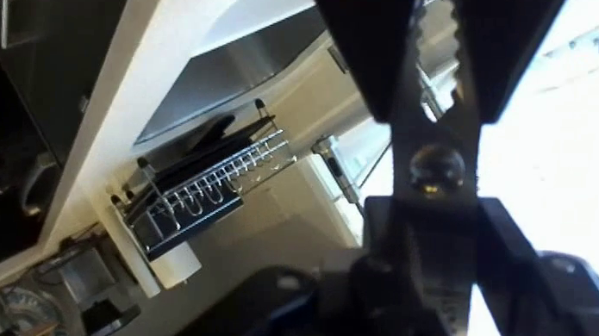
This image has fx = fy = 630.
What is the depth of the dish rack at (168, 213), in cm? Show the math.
True size ≈ 44.3 cm
Opposite edges: (125, 223), (278, 127)
Size in pixels = sqrt((278 - 125)^2 + (223 - 127)^2) = 181 px
Distance from the camera = focal length * true size / size in pixels = 630 * 44.3 / 181 = 154.2 cm
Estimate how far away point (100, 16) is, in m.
0.70
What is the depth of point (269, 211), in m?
2.05
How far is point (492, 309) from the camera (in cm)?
14.0
